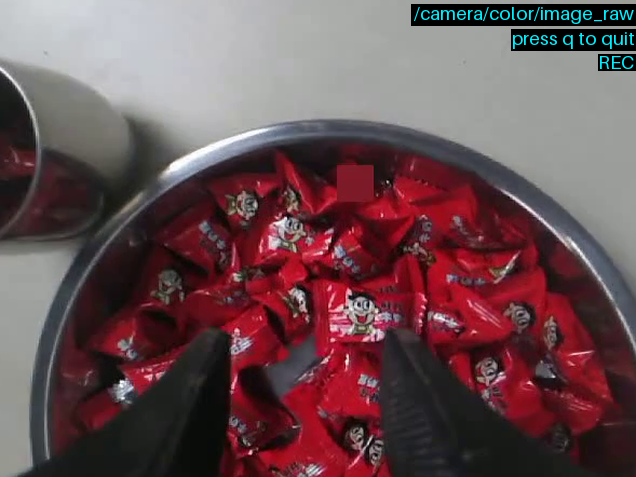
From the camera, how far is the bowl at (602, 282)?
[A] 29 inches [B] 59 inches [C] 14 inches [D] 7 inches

D

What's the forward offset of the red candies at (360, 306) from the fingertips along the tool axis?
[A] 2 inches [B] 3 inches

B

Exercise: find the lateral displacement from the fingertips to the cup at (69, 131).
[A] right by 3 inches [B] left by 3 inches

B

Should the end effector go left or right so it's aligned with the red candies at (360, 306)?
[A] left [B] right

B

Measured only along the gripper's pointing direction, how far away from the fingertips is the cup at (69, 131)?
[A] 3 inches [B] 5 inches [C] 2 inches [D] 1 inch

A

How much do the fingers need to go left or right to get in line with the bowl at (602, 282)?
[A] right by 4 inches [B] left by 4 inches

A

